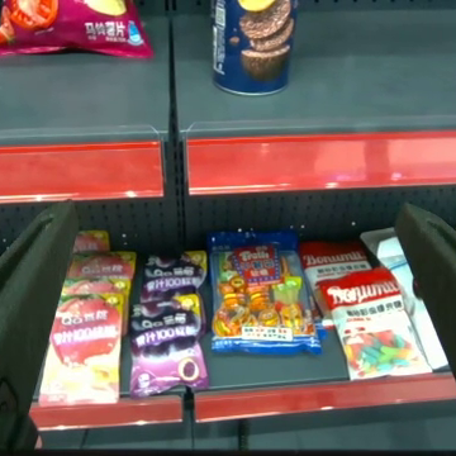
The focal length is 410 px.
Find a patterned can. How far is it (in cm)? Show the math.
Location: (252, 23)
Opposite edges: (214, 47), (291, 47)
Apparent span = 291 − 214 = 77 px
Real span ≈ 6.3 cm
Depth = focal length × real span / apparent span = 410 × 6.3 / 77 = 33.5 cm
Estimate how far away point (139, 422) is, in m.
0.59
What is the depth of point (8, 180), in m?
0.30
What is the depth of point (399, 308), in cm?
64.0
